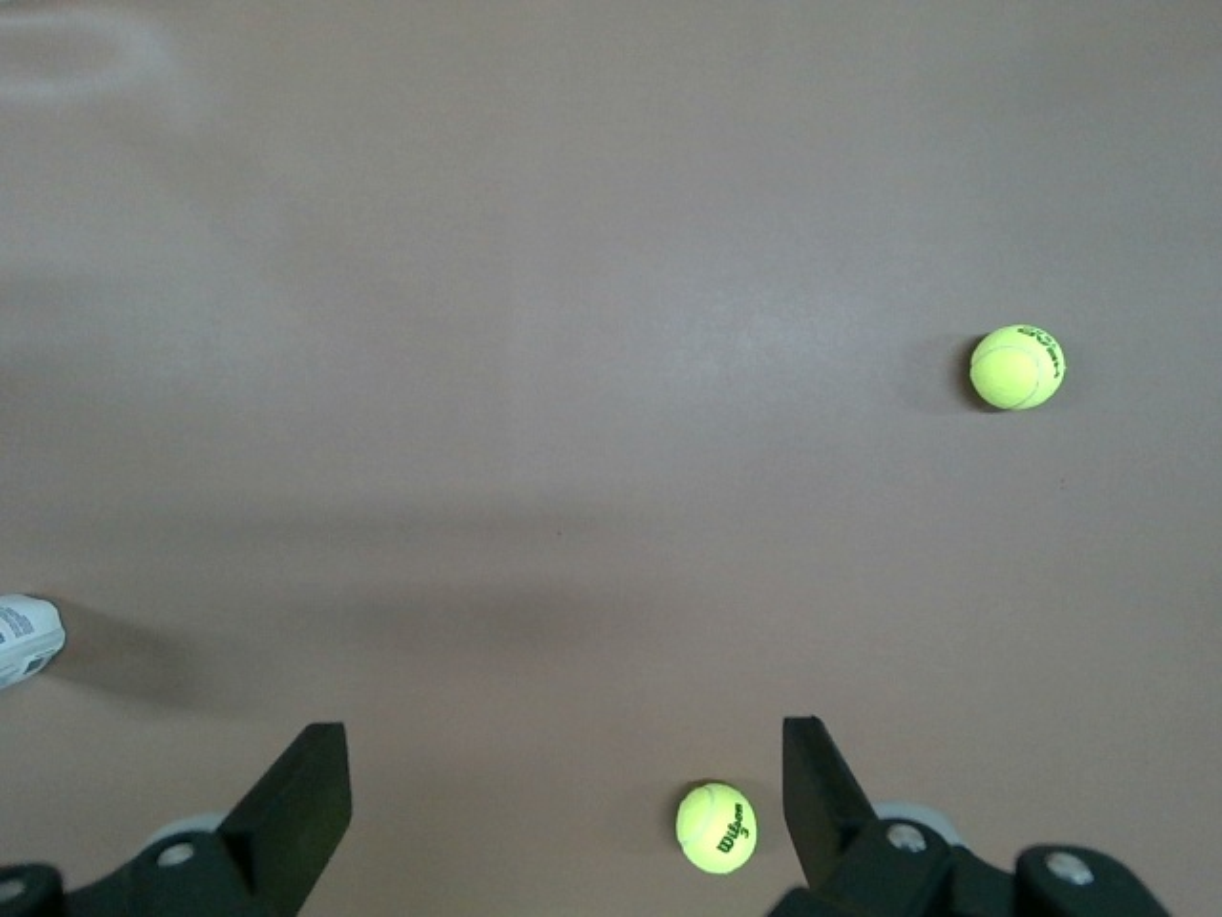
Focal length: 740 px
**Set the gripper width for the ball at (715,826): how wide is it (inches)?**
Probably around 3 in.

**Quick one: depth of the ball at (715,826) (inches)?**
Around 24 in.

